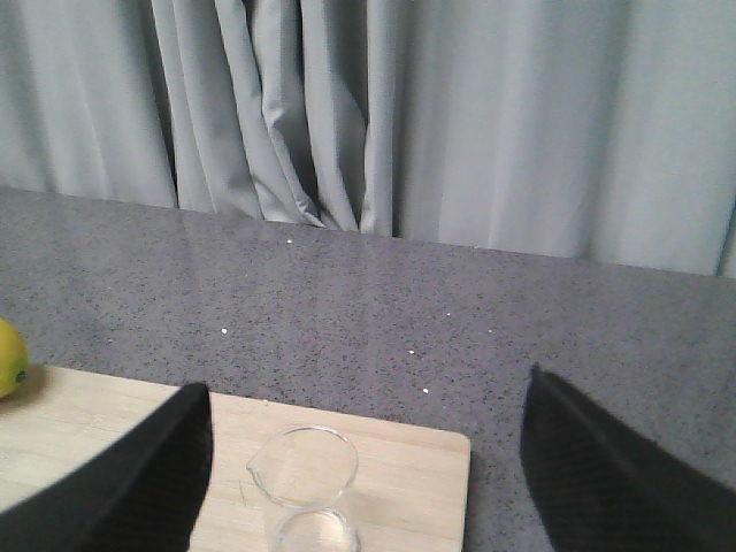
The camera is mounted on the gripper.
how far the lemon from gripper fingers ~349 millimetres
